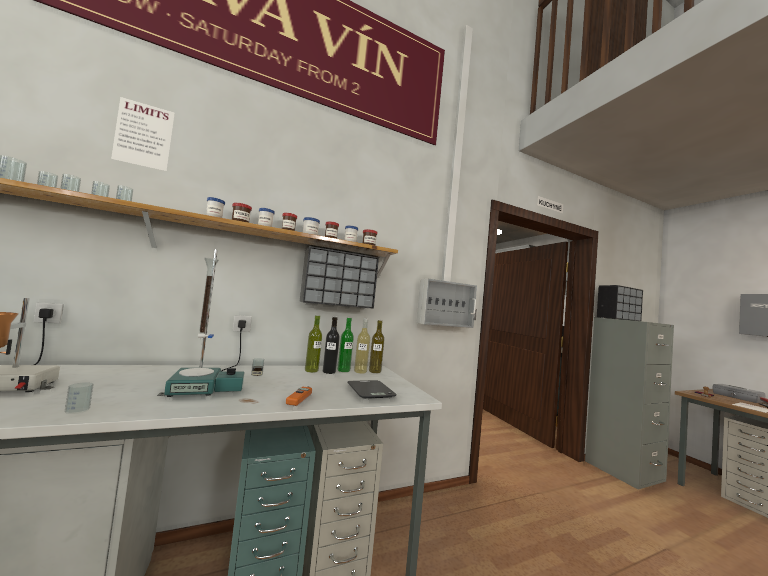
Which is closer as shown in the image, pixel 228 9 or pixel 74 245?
pixel 74 245

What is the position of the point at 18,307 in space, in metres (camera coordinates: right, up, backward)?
(-1.531, -0.082, -1.183)

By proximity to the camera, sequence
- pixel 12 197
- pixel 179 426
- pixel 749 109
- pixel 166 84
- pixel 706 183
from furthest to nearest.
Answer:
pixel 706 183
pixel 749 109
pixel 166 84
pixel 12 197
pixel 179 426

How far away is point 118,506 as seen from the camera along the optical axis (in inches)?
35.25

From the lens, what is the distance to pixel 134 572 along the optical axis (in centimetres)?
107.0

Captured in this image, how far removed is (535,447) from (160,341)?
10.491 ft

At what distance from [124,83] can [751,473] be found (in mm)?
4679

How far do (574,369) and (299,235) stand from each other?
9.065 feet

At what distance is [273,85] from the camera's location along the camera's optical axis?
1.57m

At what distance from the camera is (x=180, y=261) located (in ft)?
4.61

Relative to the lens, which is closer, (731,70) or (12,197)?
(12,197)

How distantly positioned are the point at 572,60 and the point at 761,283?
2.60m

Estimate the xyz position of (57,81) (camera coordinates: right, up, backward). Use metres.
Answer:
(-1.426, 0.902, -1.233)

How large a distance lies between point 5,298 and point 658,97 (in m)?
3.38

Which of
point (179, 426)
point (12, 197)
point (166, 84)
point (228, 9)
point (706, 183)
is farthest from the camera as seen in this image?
point (706, 183)

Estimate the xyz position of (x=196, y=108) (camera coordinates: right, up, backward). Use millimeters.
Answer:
(-952, 912, -1434)

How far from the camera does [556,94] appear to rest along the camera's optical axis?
2.49 m

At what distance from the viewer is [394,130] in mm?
1861

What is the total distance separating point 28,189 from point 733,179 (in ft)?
14.95

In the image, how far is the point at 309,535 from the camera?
1.25 metres

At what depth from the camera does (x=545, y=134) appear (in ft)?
6.83

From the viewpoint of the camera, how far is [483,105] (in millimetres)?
2165

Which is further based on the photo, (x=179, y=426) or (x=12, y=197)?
(x=12, y=197)
